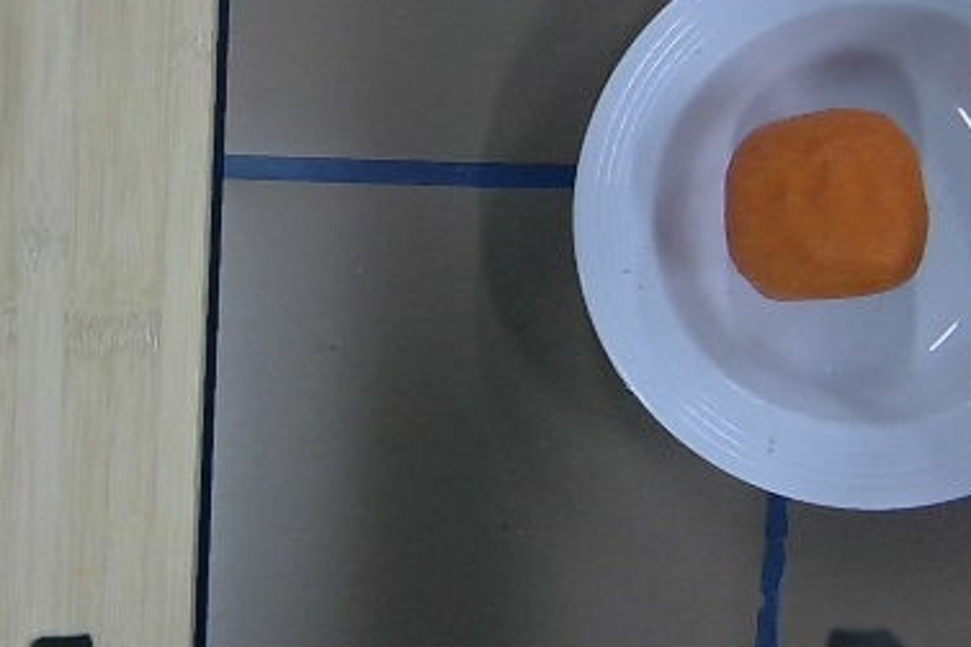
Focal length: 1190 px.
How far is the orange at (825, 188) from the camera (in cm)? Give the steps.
Physical size ~ 7.0 cm
Opposite edges: (821, 112), (831, 297)
Size in pixels = sqrt((831 - 821)**2 + (297 - 112)**2) = 185 px
Distance = focal length * physical size / size in pixels = 1190 * 7.0 / 185 = 45.0 cm
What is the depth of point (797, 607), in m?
0.50
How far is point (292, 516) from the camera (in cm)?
49.3
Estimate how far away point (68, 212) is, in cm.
46.5
